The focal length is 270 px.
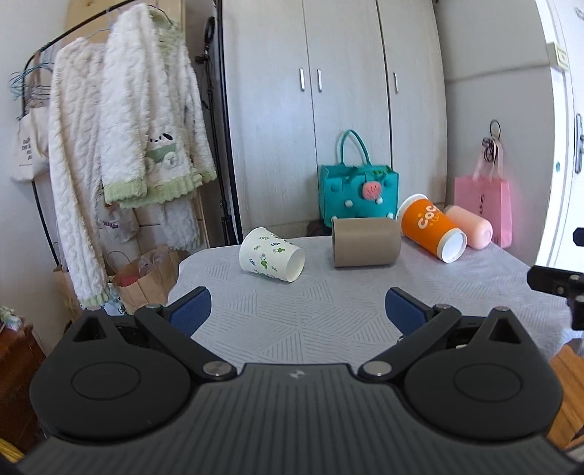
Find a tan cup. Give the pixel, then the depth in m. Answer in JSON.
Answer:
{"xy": [365, 242], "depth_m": 0.403}

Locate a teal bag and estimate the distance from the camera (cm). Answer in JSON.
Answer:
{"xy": [358, 192], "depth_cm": 97.1}

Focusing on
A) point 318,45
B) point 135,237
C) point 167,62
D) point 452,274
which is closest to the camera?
point 452,274

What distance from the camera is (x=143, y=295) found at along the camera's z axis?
0.89m

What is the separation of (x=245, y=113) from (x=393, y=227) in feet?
2.69

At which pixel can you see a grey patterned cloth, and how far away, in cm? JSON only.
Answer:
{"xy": [329, 314], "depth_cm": 32.7}

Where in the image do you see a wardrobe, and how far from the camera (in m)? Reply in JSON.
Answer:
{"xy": [329, 110], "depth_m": 1.053}

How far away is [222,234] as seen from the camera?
4.630 ft

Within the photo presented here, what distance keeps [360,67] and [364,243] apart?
95.0 cm

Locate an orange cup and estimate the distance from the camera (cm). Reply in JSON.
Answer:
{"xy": [433, 227], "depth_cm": 42.6}

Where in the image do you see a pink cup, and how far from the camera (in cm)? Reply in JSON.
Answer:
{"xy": [469, 227], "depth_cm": 44.3}

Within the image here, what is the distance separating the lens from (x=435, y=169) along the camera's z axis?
4.026ft

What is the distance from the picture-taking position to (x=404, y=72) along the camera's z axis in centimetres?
103.9

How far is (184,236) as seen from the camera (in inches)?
42.83

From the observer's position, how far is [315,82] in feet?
3.30

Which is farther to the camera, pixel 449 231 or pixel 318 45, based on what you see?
pixel 318 45

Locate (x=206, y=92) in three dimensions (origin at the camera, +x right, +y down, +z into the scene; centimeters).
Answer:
(-43.9, -66.5, 119.8)

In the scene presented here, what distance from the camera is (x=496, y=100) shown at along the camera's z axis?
2.630 ft

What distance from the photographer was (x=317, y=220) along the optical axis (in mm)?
1141

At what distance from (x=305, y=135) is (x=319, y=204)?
0.953ft

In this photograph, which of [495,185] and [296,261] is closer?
[296,261]

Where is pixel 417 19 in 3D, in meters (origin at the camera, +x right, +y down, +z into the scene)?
(0.608, -1.016, 0.949)

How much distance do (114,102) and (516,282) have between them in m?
0.93
